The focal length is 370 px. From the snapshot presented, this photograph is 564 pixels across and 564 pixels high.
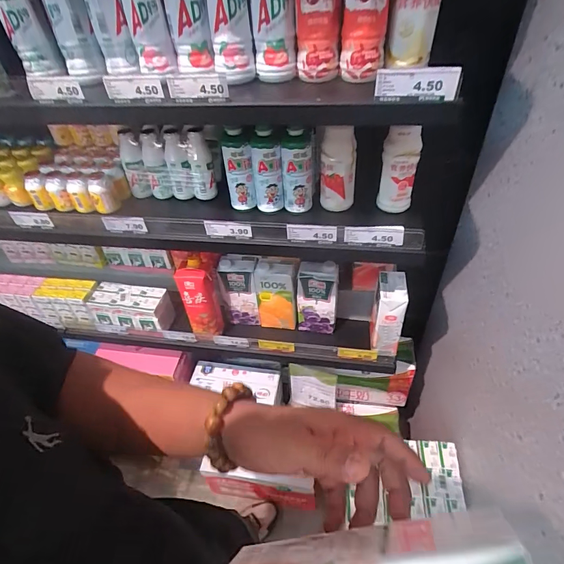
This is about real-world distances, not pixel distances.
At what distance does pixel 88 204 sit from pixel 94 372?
0.525 m

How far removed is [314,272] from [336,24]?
471 mm

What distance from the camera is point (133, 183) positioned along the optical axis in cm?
80.5

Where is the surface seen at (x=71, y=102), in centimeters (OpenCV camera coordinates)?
(-32.2, -27.4, 56.4)

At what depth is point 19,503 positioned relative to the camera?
0.909 feet

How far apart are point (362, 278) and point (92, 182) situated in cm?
62.1

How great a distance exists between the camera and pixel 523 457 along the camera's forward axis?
59.4 cm

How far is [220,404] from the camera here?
313mm

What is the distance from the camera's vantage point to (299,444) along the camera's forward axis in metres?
0.267

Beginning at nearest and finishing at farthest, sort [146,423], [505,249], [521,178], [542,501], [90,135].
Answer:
1. [146,423]
2. [542,501]
3. [521,178]
4. [505,249]
5. [90,135]

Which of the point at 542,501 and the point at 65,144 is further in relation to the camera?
the point at 65,144

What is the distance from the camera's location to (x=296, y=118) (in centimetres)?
55.5

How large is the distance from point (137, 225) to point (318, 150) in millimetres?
377

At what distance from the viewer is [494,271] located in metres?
0.725

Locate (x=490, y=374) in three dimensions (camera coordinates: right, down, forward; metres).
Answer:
(0.412, 0.183, 0.728)

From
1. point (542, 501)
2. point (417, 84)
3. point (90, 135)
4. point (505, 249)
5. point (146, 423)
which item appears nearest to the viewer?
point (146, 423)

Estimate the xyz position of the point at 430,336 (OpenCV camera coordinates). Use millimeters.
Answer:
(461, 169, 1146)

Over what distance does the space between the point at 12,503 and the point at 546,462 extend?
2.065ft

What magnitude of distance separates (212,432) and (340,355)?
62.2 centimetres

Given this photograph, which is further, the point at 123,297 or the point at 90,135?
the point at 123,297

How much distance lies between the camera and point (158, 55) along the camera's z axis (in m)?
0.575

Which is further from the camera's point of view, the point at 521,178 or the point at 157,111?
the point at 521,178

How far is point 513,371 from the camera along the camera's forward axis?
0.637m
